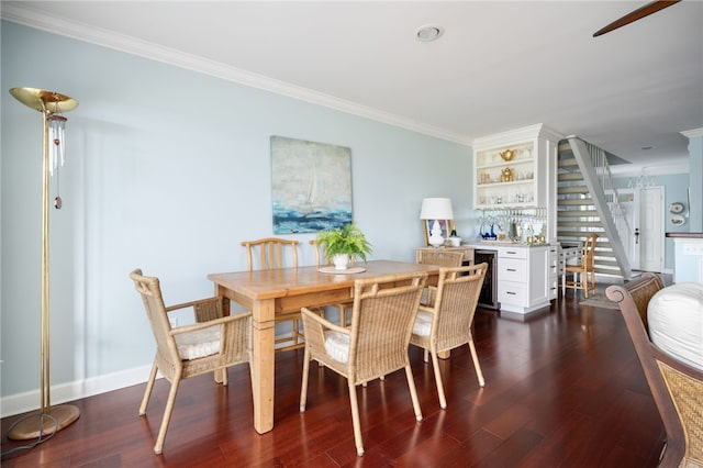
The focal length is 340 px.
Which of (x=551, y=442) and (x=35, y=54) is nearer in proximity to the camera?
(x=551, y=442)

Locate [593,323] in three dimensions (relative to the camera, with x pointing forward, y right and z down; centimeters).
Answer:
(388, 278, 103)

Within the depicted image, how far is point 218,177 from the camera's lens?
9.22ft

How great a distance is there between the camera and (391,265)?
319 centimetres

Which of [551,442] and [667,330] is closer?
[667,330]

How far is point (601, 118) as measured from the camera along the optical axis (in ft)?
14.0

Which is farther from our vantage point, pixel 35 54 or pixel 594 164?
pixel 594 164

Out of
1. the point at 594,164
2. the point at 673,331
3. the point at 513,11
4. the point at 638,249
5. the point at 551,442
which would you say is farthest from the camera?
the point at 638,249

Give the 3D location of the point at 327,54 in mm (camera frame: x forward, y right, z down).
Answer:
(2627, -184, -1397)

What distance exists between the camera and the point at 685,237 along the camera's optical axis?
230cm

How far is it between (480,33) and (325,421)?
2716 mm

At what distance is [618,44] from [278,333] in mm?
3614

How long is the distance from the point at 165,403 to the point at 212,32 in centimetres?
251

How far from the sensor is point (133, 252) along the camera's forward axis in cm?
245

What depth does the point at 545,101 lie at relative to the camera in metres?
3.66

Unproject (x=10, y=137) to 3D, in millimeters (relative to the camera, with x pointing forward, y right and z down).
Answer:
(2059, -2080, -586)

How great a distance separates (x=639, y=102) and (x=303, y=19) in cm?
385

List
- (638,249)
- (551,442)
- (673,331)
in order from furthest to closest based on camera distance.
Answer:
1. (638,249)
2. (551,442)
3. (673,331)

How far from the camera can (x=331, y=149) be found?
11.6ft

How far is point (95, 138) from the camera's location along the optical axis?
2322mm

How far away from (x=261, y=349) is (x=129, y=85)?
2127mm

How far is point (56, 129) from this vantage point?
213 centimetres

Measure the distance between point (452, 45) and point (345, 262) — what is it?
181cm
